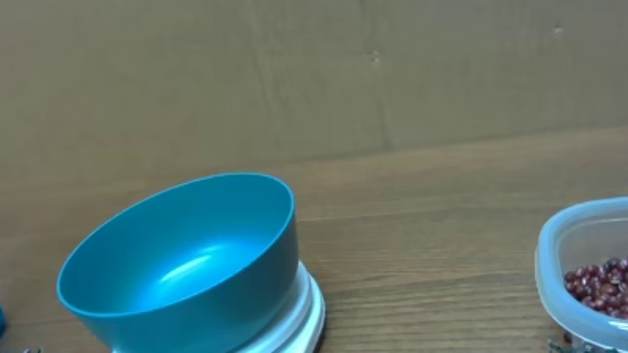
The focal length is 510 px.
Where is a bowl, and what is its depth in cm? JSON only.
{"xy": [177, 276], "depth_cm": 41.8}
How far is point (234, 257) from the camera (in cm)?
41.8
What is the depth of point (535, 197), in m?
0.46
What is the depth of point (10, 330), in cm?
49.8
